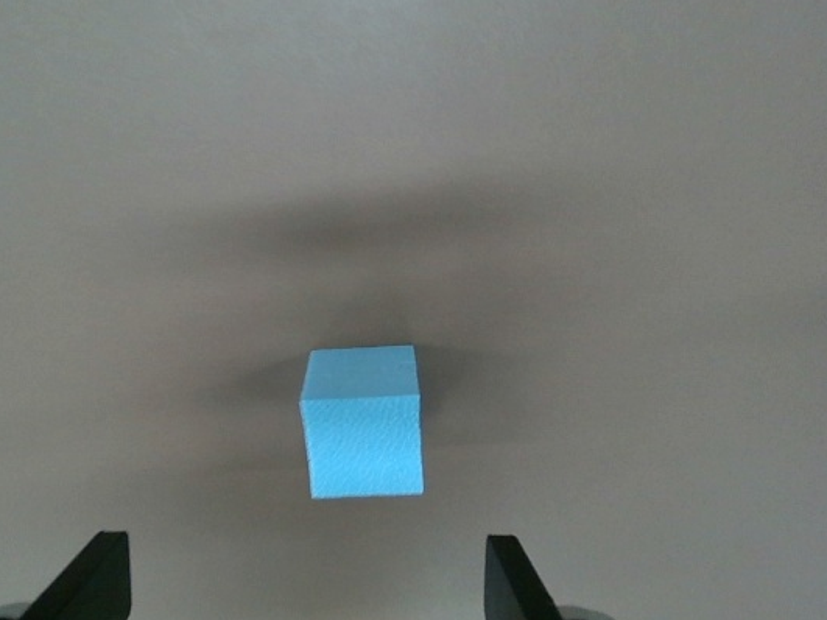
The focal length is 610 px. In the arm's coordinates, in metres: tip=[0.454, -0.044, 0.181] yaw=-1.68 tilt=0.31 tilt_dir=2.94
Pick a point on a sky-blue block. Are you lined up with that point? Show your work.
Sky-blue block: pixel (362, 390)
Spot straight below the gripper: (337, 296)
Error right in the image ≈ 0.014 m
Error up in the image ≈ -0.027 m
Image right, in the arm's axes = (cos(yaw), sin(yaw)) = (cos(-1.68), sin(-1.68)) = (-0.109, -0.994)
Image up, in the arm's axes = (-sin(yaw), cos(yaw)) = (0.994, -0.109)
Move = error right × image right + error up × image up = 0.014 × (-0.109, -0.994) + (-0.027) × (0.994, -0.109) = (-0.028, -0.011) m
Goal = tip + move = (0.454, -0.044) + (-0.028, -0.011) = (0.426, -0.055) m
Length of the move = √((-0.028)² + (-0.011)²) = 0.030 m
Lined up (within 0.02 m)? 0.030 ≥ 0.02, so no
